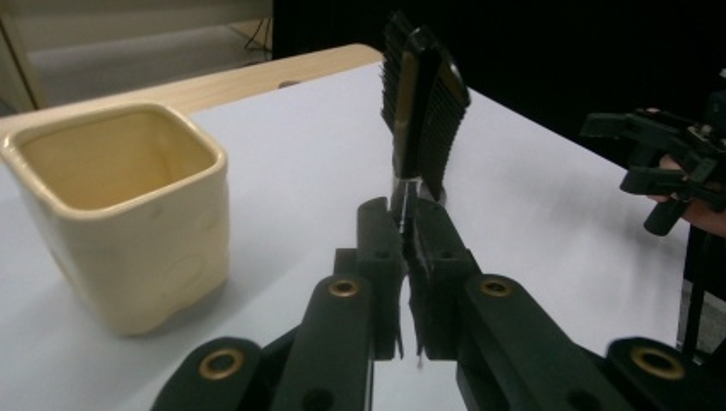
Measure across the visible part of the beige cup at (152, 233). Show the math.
Actual size ≈ 12.5 cm
Edge pixels: (90, 113), (190, 304)
Size in the image = √((190 − 90)² + (304 − 113)²) = 216 px
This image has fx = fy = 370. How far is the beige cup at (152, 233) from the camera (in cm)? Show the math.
Distance = focal length × actual size / size in the image = 370 × 12.5 / 216 = 21.4 cm
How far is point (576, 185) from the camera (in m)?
0.478
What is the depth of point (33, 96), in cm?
118.1
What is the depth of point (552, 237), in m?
0.391
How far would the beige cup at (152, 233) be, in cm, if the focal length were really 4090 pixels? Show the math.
Distance = focal length × actual size / size in the image = 4090 × 12.5 / 216 = 236.7 cm
